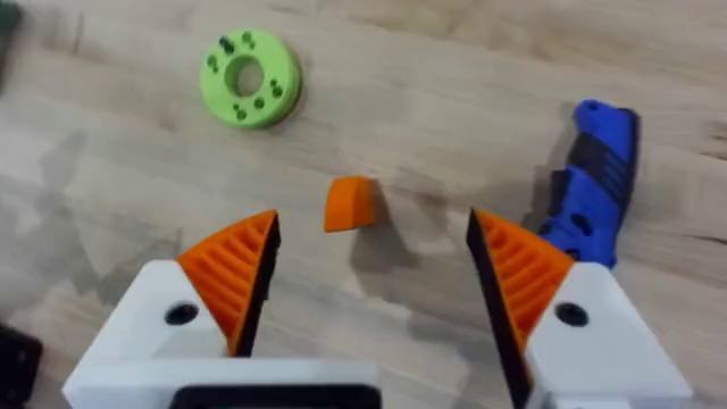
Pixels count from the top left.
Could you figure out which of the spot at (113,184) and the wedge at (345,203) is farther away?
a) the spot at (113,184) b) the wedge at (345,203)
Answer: a
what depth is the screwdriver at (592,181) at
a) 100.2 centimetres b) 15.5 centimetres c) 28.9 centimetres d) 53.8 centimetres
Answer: c
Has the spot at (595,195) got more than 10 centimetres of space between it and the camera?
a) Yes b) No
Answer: a
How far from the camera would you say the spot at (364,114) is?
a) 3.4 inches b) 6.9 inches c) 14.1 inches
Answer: c
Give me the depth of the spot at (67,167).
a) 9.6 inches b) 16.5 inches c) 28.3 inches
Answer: b
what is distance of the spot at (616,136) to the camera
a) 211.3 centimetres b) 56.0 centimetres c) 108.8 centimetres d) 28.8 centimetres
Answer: d
